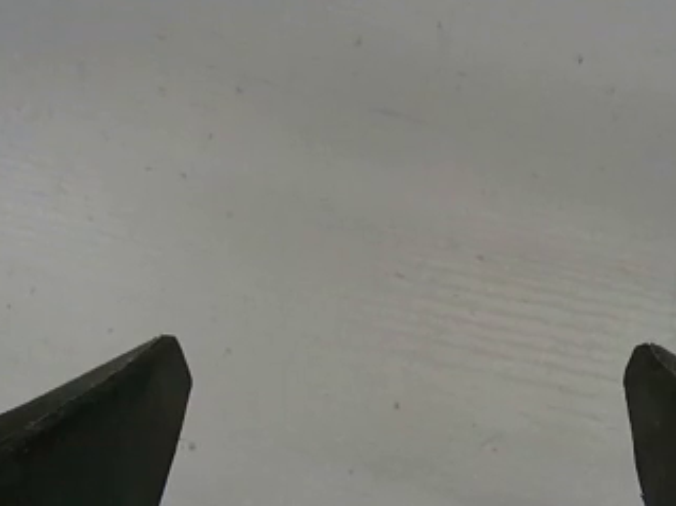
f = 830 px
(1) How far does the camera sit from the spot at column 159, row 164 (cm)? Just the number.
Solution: 32
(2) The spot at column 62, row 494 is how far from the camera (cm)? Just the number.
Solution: 11
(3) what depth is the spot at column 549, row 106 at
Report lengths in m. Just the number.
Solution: 0.29
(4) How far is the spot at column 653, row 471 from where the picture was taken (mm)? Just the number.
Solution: 129
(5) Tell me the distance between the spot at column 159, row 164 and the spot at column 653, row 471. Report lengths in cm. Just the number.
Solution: 23
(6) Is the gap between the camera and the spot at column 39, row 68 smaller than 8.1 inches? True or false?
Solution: False
